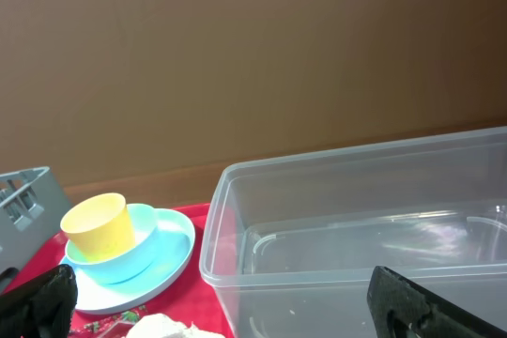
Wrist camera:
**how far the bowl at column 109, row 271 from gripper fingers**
roughly 29.4 centimetres

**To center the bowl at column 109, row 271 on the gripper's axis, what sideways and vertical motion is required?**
left: 13.0 centimetres; down: 18.0 centimetres

